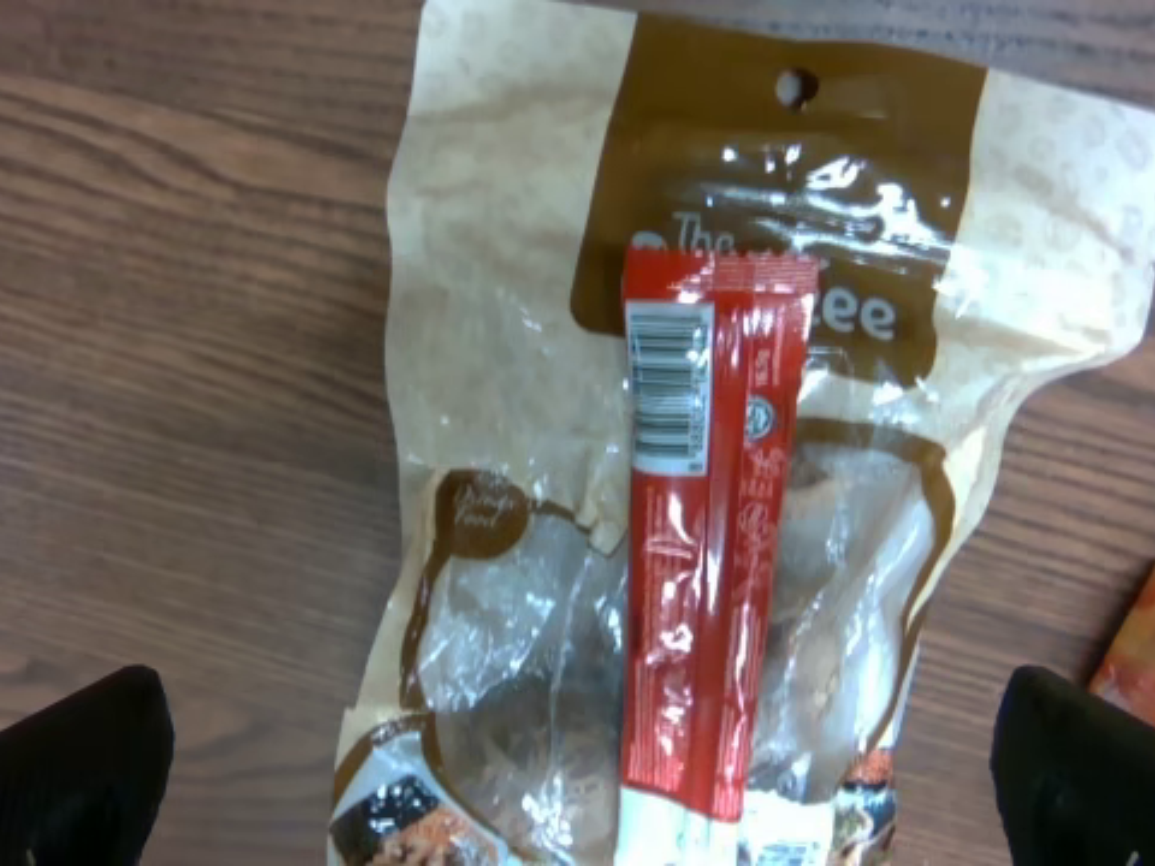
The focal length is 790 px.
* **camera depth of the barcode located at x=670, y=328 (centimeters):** 14.0
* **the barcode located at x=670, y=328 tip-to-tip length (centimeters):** 3.2
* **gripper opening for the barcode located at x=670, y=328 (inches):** 0.5
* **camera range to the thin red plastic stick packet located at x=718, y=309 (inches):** 5.4
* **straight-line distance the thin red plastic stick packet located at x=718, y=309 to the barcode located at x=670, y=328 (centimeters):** 0.9
